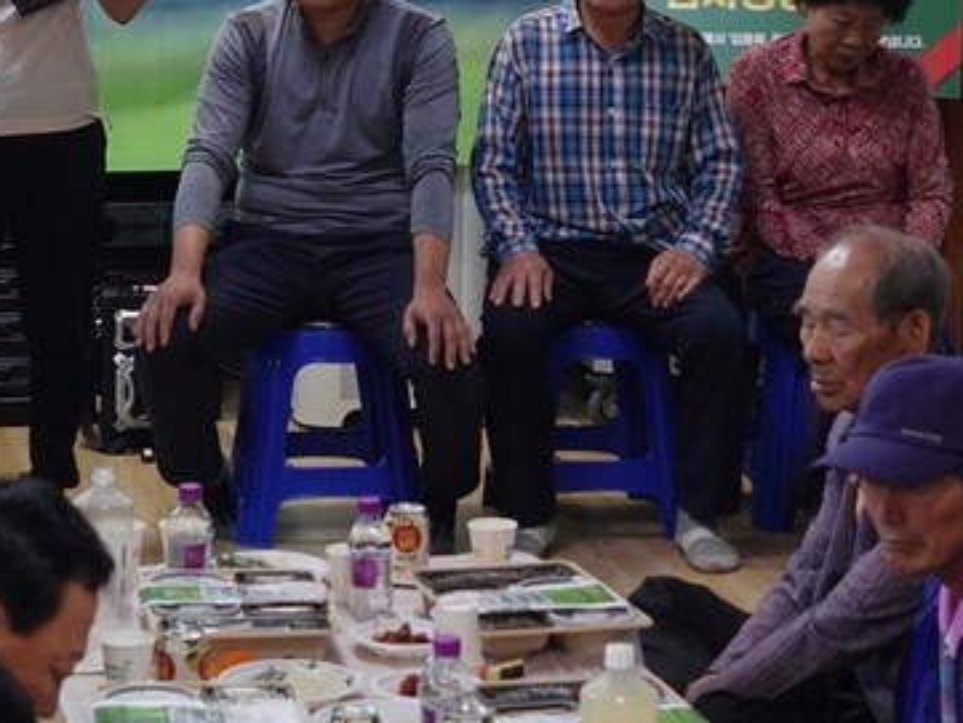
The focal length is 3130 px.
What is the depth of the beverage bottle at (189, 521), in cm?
430.8
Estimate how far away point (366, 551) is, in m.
4.268
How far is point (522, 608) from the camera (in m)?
4.205
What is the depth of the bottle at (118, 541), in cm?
419.1
